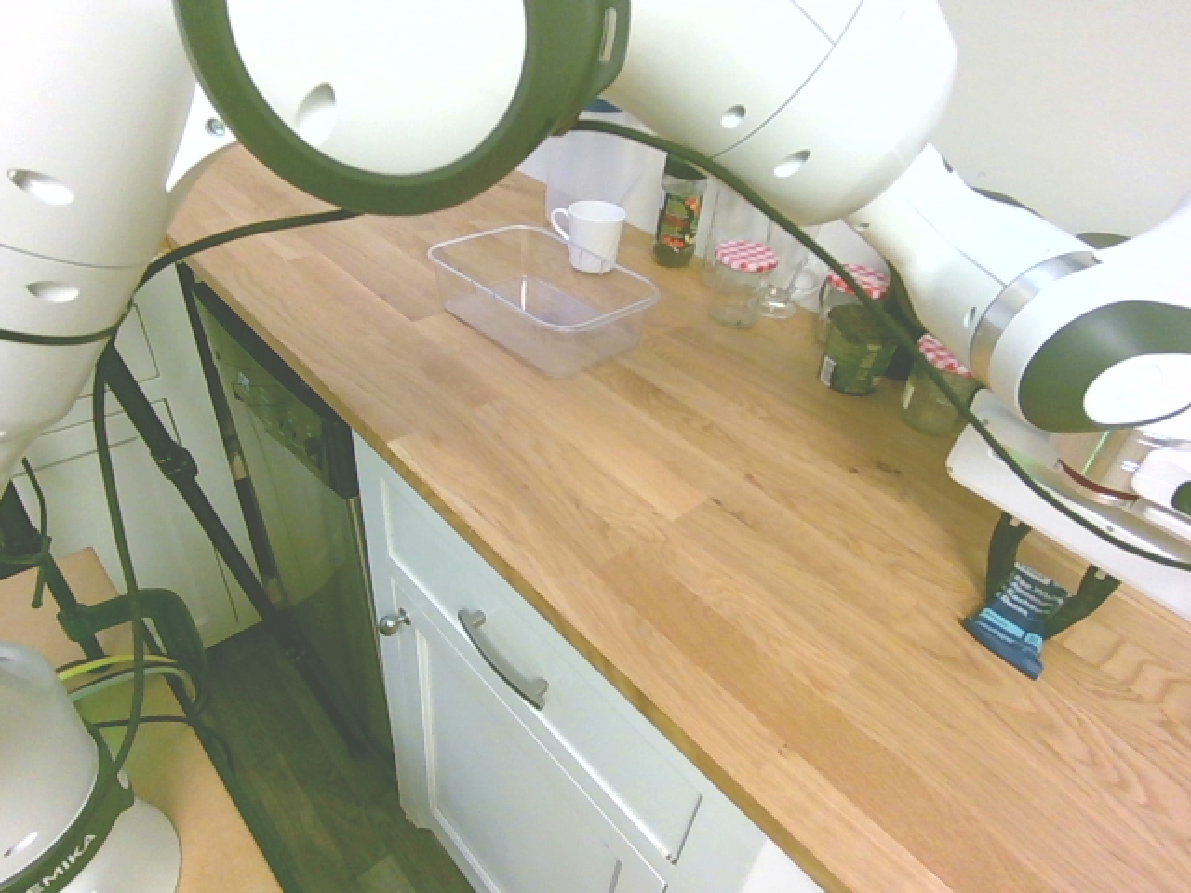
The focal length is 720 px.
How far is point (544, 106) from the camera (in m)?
0.19
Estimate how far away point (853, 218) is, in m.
0.42
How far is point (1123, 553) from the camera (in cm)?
49.3
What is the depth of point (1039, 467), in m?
0.53
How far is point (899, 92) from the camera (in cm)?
25.9
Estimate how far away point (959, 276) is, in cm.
43.8
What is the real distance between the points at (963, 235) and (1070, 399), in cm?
12.6
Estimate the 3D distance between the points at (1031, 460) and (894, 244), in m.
0.21
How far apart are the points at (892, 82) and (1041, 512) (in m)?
0.40
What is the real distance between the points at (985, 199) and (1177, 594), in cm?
28.6
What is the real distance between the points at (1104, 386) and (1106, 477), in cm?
12.0
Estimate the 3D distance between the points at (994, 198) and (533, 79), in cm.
39.2
